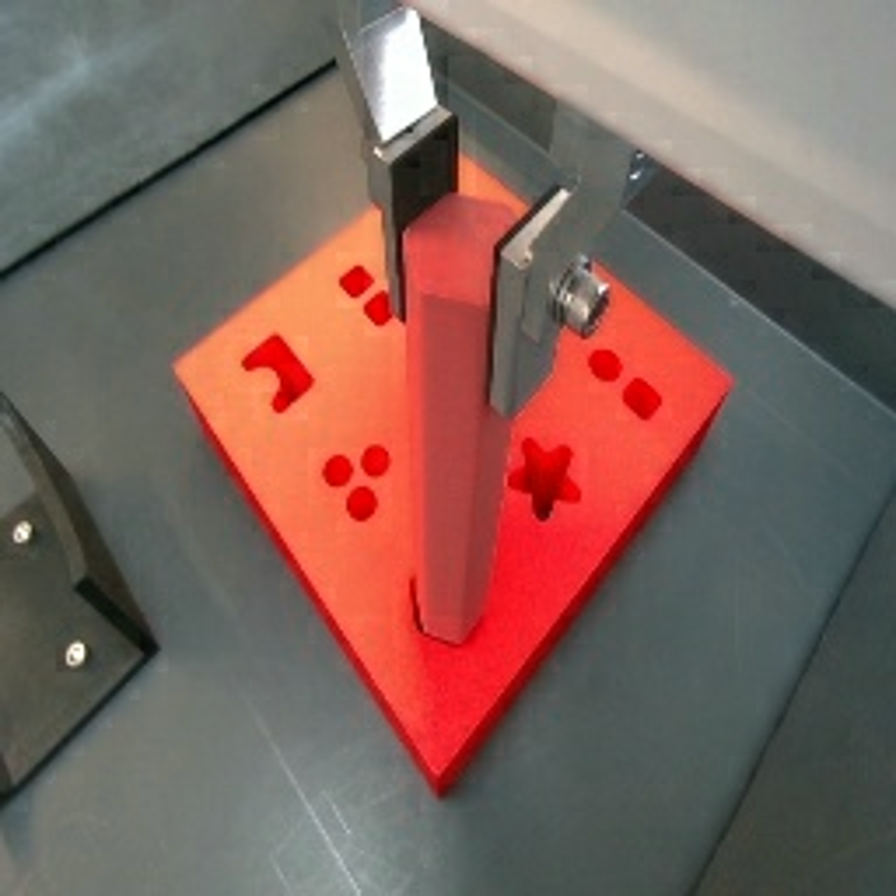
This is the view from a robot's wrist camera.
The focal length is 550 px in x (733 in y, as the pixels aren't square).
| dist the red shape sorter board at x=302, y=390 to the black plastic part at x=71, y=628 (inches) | 6 |
